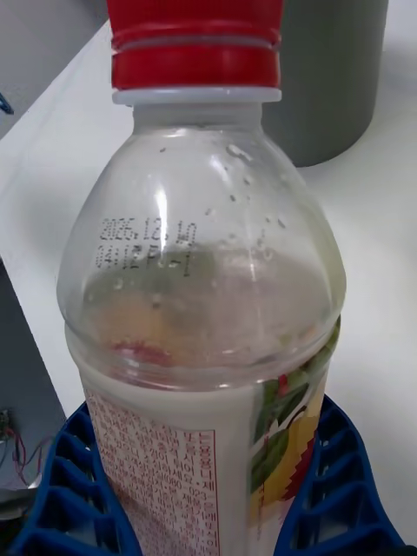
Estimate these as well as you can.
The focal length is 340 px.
[INFO] distance camera to the gray bin at (x=334, y=77) (centimetres): 31
[INFO] less depth (the spot at (x=345, y=63) vs the spot at (x=386, y=73)): spot at (x=345, y=63)
[INFO] the spot at (x=384, y=129) observed depth (centimetres): 39
